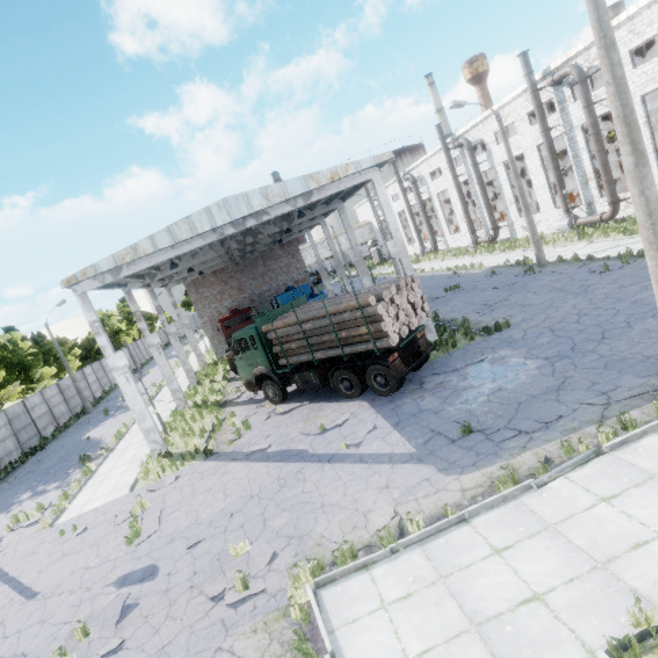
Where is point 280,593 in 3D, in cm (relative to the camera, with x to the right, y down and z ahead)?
(-93, 490, 789)

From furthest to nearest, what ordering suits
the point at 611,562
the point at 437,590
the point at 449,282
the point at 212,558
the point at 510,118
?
the point at 510,118, the point at 449,282, the point at 212,558, the point at 437,590, the point at 611,562

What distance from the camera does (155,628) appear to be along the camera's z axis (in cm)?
812

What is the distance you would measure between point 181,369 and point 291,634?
129ft

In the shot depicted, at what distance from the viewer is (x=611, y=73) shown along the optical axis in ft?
27.2

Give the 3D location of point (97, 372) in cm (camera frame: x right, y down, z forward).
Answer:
(-2653, 496, 4778)

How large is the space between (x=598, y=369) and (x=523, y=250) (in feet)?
78.7

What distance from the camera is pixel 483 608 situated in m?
6.22

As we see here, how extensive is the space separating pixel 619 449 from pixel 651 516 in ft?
6.15

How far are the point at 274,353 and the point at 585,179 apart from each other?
27.2 meters

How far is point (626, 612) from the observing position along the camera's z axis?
5528 millimetres

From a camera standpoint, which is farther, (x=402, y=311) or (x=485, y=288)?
(x=485, y=288)

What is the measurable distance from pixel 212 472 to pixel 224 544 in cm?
473

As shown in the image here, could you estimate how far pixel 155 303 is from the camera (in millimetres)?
29680

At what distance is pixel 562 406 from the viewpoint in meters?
10.7

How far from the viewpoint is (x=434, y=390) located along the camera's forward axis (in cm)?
1442

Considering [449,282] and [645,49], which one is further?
[645,49]

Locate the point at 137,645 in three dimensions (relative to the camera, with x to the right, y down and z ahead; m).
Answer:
(-3.63, 5.97, 7.86)

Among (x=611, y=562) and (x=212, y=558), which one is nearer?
(x=611, y=562)

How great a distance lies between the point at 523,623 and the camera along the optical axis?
5.82 m

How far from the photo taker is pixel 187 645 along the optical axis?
7438mm

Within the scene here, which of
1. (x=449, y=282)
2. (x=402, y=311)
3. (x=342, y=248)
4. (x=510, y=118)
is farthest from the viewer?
(x=342, y=248)

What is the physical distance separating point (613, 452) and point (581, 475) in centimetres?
88
